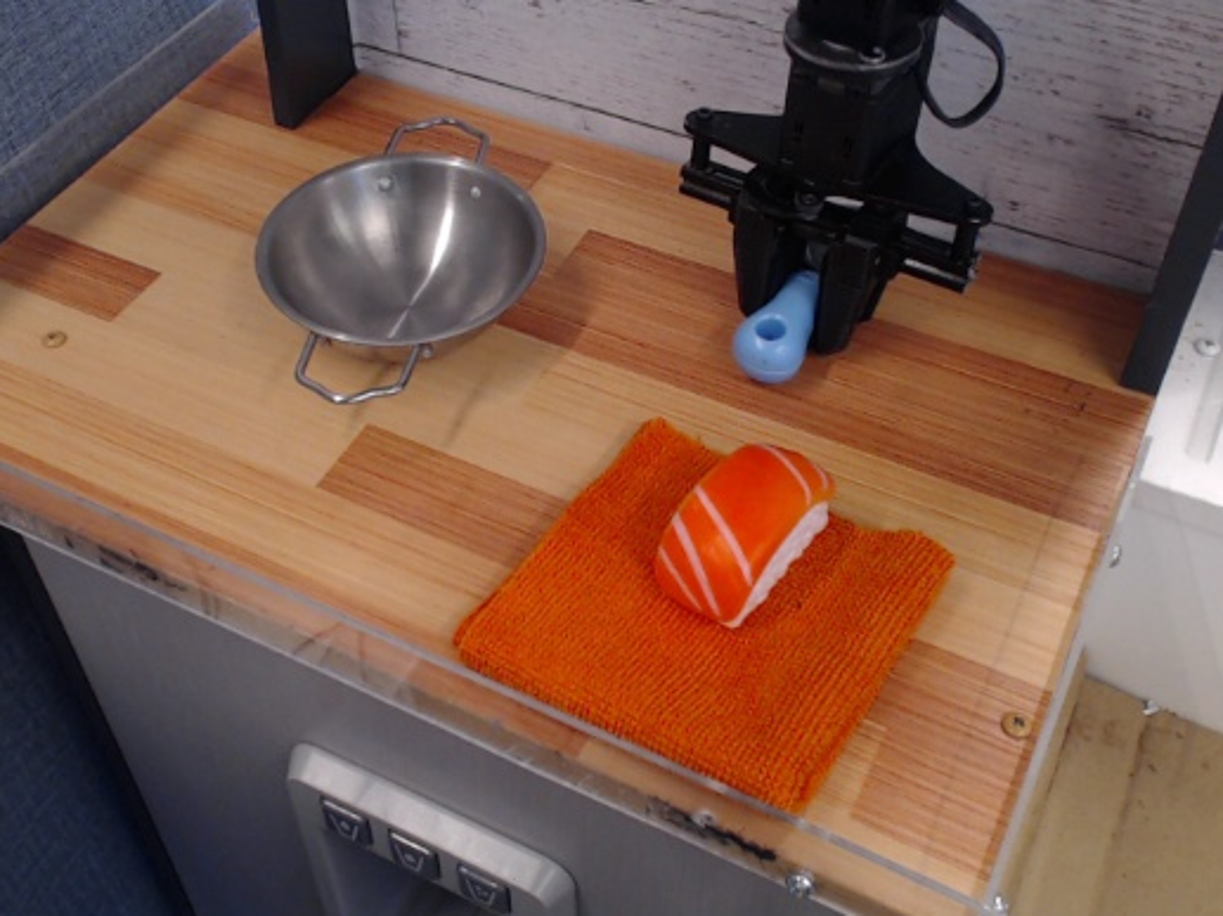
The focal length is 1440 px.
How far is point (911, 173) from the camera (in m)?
0.45
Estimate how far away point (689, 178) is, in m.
0.48
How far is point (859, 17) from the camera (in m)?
0.41
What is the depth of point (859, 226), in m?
0.46
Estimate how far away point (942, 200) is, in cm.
43.8
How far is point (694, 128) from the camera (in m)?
0.47
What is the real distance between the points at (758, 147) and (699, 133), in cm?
2.2
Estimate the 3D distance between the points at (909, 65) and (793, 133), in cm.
4.2
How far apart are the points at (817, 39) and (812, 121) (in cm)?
2.7
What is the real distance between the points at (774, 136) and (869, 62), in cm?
5.8
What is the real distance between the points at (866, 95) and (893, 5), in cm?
2.9
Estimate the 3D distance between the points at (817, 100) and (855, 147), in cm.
1.8
